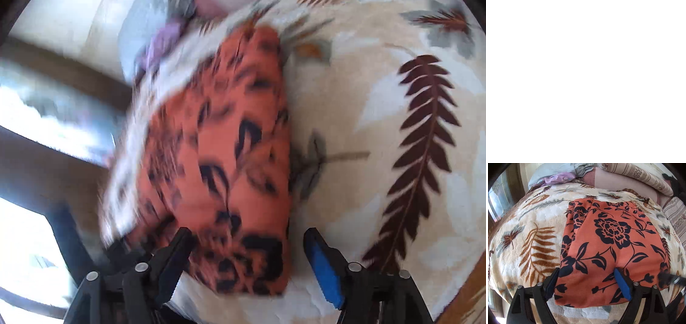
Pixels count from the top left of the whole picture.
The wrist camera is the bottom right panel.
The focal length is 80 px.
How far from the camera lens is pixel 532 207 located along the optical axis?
0.24m

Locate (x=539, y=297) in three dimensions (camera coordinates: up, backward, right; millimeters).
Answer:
(-45, -48, -43)

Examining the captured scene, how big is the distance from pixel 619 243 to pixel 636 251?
3.4 cm

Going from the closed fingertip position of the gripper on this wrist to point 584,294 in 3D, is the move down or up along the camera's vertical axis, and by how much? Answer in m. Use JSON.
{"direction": "down", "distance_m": 0.020}

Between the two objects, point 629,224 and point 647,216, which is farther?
point 647,216

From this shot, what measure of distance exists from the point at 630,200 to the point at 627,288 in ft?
1.60

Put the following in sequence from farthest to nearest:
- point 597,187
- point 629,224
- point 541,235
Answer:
point 597,187, point 541,235, point 629,224

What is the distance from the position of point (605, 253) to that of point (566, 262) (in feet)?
0.17

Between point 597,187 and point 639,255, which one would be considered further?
point 597,187

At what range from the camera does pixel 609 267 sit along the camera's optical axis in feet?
0.31

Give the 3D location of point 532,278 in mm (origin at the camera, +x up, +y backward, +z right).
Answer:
(-54, -103, -96)

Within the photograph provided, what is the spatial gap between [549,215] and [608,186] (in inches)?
20.07

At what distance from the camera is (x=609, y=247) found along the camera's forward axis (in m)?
0.10

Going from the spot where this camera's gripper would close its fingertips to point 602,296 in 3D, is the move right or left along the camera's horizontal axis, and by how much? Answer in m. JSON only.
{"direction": "right", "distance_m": 0.019}

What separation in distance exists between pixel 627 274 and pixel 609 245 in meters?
0.05

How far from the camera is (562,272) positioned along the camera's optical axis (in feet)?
0.28

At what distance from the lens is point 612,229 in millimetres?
123

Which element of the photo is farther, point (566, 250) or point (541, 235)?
point (541, 235)

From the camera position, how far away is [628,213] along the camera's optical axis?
0.17m

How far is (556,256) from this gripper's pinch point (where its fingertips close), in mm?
60

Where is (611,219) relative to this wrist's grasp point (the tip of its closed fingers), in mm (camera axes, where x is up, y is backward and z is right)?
(93, -9, 50)

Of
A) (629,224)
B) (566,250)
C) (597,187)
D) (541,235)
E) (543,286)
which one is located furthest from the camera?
(597,187)

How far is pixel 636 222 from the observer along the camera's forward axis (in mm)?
144

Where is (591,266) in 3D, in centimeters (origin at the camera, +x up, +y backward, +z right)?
(-2.3, -9.0, 0.6)

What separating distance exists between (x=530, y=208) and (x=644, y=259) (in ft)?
1.42

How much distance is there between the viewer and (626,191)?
40.5 cm

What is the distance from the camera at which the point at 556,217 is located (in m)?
0.20
